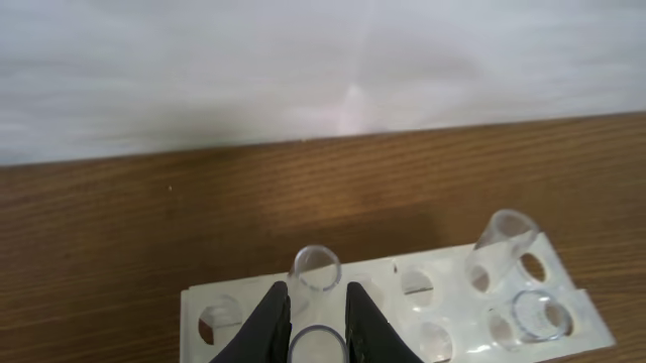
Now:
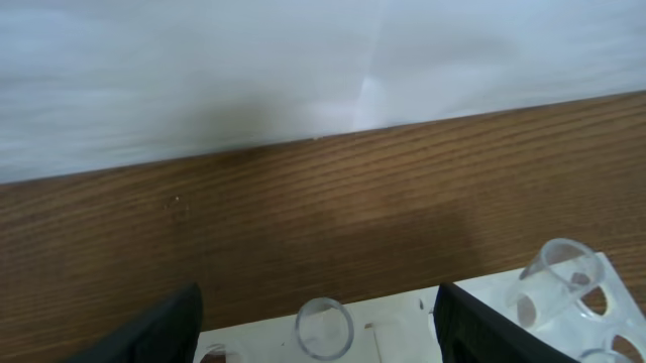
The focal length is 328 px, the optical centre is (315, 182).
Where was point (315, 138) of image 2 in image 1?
[302, 140]
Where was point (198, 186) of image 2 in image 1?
[191, 177]
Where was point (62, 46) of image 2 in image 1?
[79, 37]
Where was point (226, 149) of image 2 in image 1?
[219, 145]
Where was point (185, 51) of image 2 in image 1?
[192, 50]
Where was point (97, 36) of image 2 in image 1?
[114, 30]
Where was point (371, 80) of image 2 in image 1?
[357, 88]
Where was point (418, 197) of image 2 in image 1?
[394, 196]
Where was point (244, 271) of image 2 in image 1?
[233, 257]
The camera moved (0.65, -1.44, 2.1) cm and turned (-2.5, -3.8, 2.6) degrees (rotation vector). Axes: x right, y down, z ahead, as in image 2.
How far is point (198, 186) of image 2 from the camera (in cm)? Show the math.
Match in image 1: (191, 177)
Lens distortion: small
Corrected for the turn = (191, 177) rotated by (2.5, 3.8, -2.6) degrees = (215, 168)
Parallax in y = 168 - 186 = -18 px
Pixels from centre = 168 - 182 = -14 px
Depth = (focal length * move down - pixels from centre * move ahead) / parallax = (328 * (-1.44) - (-14) * 2.1) / (-18) = (-472.32 - (-29.4)) / (-18) = -442.92 / (-18) = 24.6 cm
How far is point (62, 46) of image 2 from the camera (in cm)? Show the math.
Match in image 1: (79, 37)
Lens distortion: small
Corrected for the turn = (79, 37) rotated by (2.5, 3.8, -2.6) degrees = (100, 37)
Parallax in x = 100 - 62 = 38 px
Pixels from centre = 100 - 315 = -215 px
Depth = (focal length * move right - pixels from centre * move ahead) / parallax = (328 * 0.65 - (-215) * 2.1) / 38 = (213.2 - (-451.5)) / 38 = 664.7 / 38 = 17.5 cm
